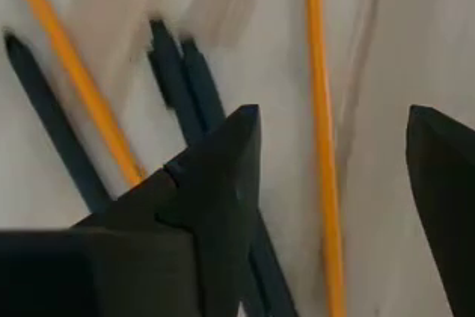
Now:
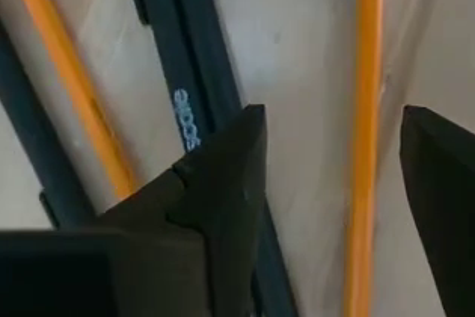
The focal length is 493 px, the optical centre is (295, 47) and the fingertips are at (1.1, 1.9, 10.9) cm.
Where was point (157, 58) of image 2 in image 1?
[178, 133]
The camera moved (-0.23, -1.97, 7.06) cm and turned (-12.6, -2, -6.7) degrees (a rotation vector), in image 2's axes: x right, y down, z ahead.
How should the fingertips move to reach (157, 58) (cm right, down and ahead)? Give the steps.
Same point in image 1: (178, 133)
Lens distortion: small
Without the rotation = (178, 133) rotated by (12.6, 2, 6.7) degrees = (194, 11)
Disparity in y = 11 - 58 = -47 px
Pixels from centre = 11 - 47 = -36 px
Depth = (focal length * move down - pixels from centre * move ahead) / disparity = (493 * (-1.97) - (-36) * 7.06) / (-47) = (-971.21 - (-254.16)) / (-47) = -717.05 / (-47) = 15.3 cm
Right of the camera = (x - centre x) * depth / focal length = (157 - 295) * 15.3 / 493 = -4.3 cm
Down from the camera = (y - centre y) * depth / focal length = (58 - 47) * 15.3 / 493 = 0.3 cm
Offset = (right, down, depth) - fingertips = (-4.3, 0.3, 15.3) - (1.1, 1.9, 10.9) = (-5.4, -1.6, 4.4) cm
Between the fingers? no
